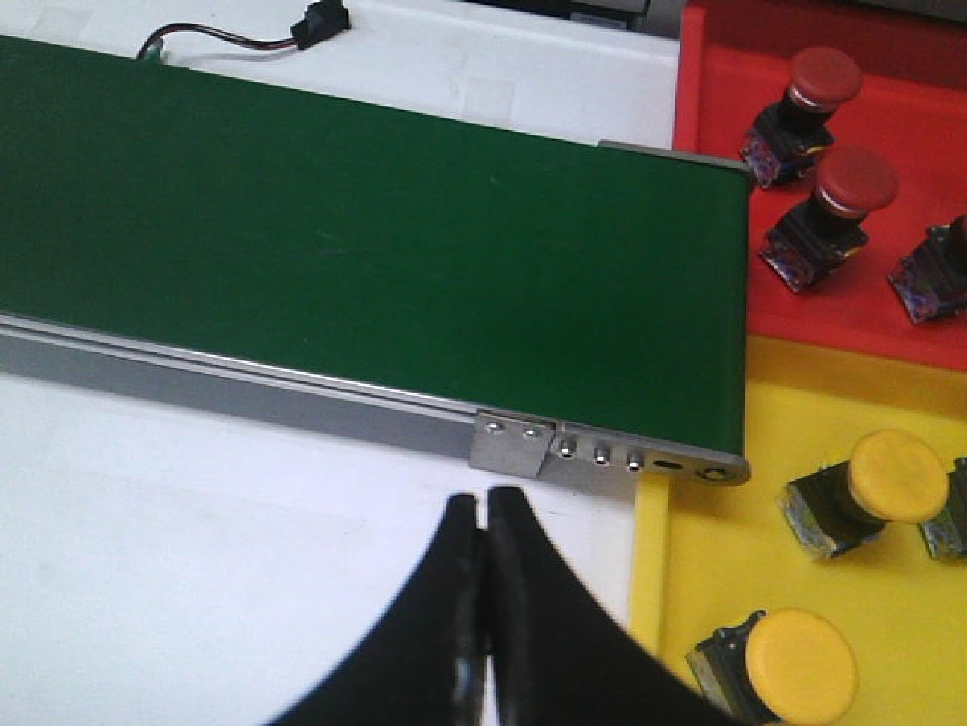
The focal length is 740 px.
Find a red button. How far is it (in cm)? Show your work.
Pixel: (827, 76)
Edge pixels: (792, 77), (861, 77)
Size in pixels = 861 - 792 = 69 px
Physical size ≈ 3.6 cm
Distance from the camera = focal length · physical size / size in pixels = 740 · 3.6 / 69 = 38.6 cm
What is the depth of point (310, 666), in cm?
32.1
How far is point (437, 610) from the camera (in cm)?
8.0
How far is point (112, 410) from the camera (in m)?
0.369
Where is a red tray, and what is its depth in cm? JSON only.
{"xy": [908, 114], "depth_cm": 48.4}
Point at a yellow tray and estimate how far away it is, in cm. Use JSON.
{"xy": [719, 555], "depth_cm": 34.7}
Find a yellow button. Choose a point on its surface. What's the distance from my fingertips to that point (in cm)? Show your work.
Where the fingertips would meet: pixel (492, 548), depth ≈ 11.7 cm
Yellow button: pixel (898, 477), depth ≈ 29.1 cm
Forward = object depth - fingertip depth = 29.1 - 11.7 = 17.4 cm
Right of the fingertips ≈ 15.9 cm
Down from the fingertips ≈ 1.9 cm
Total distance = √(forward² + right² + down²) = √(17.4² + 15.9² + 1.9²) = 23.6 cm
